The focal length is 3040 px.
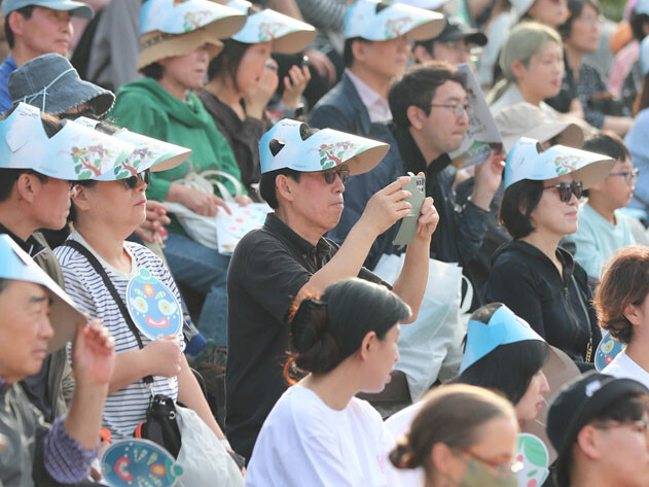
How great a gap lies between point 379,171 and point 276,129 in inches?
103

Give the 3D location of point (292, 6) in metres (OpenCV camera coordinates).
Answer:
(-0.23, -1.70, 21.83)

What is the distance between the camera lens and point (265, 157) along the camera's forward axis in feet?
39.8

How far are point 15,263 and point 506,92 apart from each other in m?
11.2

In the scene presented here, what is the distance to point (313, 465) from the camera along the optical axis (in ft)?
30.7

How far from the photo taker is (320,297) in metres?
9.71

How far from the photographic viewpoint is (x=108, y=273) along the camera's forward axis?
1084 centimetres

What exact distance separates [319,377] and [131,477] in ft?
2.25

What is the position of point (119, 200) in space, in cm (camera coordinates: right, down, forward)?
(-74, -16, 1096)

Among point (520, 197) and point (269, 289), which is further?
point (520, 197)

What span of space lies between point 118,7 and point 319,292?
881 cm

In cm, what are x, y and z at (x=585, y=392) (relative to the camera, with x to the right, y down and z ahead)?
(73, 42, 845)

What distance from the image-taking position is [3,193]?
10386mm

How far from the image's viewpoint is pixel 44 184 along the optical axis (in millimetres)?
10406

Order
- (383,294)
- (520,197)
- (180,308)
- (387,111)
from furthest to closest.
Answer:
(387,111) > (520,197) > (180,308) > (383,294)

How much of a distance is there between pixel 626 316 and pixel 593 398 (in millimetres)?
3483

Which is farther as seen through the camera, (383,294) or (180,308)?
(180,308)

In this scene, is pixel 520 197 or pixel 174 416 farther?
pixel 520 197

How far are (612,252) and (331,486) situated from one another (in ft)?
23.9

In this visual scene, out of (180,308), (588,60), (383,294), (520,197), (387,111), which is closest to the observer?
(383,294)

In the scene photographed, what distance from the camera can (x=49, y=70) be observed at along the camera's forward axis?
13084 millimetres

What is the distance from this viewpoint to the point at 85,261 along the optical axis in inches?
426

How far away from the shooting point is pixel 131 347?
10.7 metres
